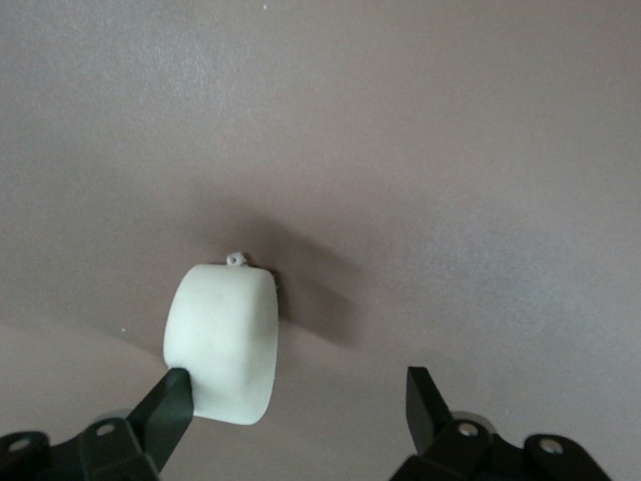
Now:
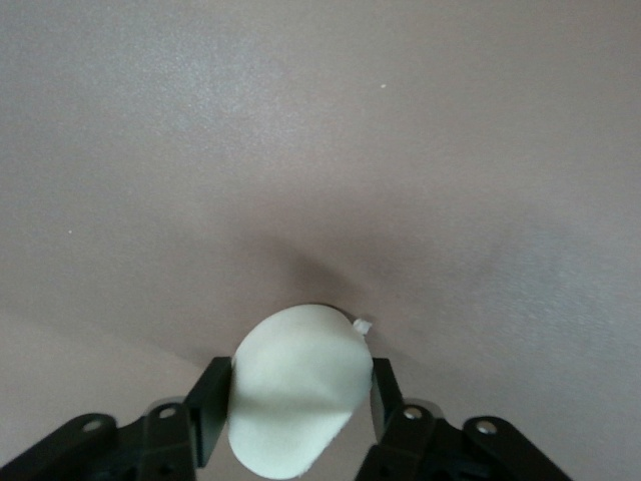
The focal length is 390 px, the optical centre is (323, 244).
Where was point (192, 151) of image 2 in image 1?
[63, 65]
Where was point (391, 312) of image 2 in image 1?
[278, 242]
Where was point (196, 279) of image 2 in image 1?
[74, 204]
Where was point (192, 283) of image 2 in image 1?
[70, 209]
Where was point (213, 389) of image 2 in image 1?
on the gripper
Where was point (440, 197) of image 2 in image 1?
[325, 126]
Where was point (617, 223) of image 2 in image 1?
[494, 159]
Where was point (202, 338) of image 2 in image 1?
[83, 268]
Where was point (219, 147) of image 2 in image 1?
[93, 62]
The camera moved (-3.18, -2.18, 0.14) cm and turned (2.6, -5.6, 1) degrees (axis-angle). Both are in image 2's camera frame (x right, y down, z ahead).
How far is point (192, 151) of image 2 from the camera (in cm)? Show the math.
Same point in image 1: (63, 65)
Lens distortion: small
With the camera's turn undone = (63, 65) rotated by (-2.6, 5.6, -1) degrees = (116, 99)
Parallax in x = 116 - 192 = -76 px
Pixels from centre = 116 - 323 = -207 px
Depth = (focal length · move right - pixels from centre · move ahead) / parallax = (390 · (-3.18) - (-207) · 0.14) / (-76) = (-1240.2 - (-28.98)) / (-76) = -1211.22 / (-76) = 15.9 cm
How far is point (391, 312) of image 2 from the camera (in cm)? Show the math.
Same point in image 1: (278, 242)
Lens distortion: small
With the camera's turn undone = (278, 242) rotated by (-2.6, 5.6, -1) degrees = (316, 260)
Parallax in x = 316 - 391 = -75 px
Pixels from centre = 316 - 323 = -7 px
Depth = (focal length · move right - pixels from centre · move ahead) / parallax = (390 · (-3.18) - (-7) · 0.14) / (-75) = (-1240.2 - (-0.98)) / (-75) = -1239.22 / (-75) = 16.5 cm
